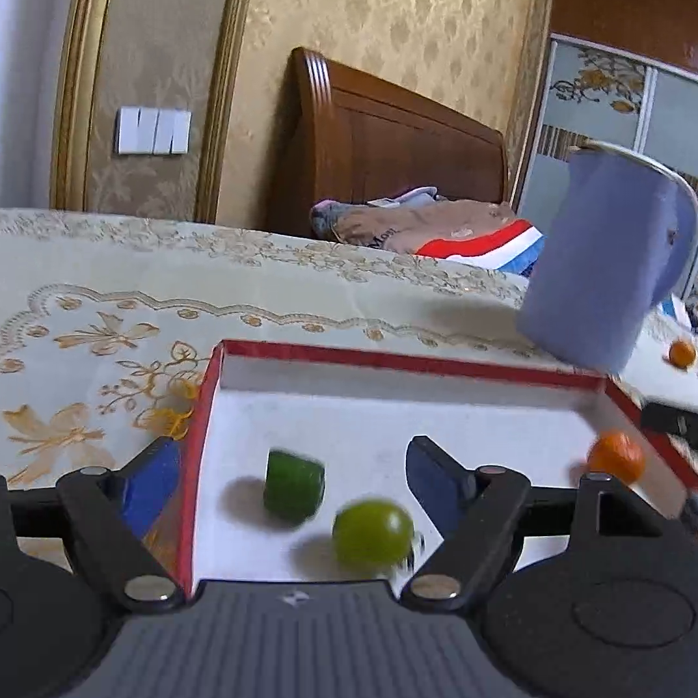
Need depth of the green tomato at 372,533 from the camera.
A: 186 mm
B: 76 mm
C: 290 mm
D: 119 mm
A
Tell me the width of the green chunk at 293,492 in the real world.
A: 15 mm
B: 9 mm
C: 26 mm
C
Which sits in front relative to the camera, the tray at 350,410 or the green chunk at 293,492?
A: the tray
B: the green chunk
B
